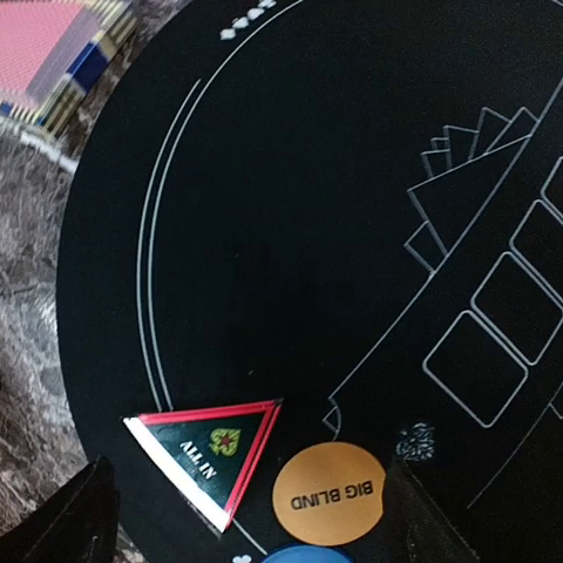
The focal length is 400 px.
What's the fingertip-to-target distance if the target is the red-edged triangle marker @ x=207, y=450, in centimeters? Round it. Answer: roughly 7 cm
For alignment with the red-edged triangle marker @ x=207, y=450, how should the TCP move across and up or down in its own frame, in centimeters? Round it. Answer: 2 cm to the left, 5 cm down
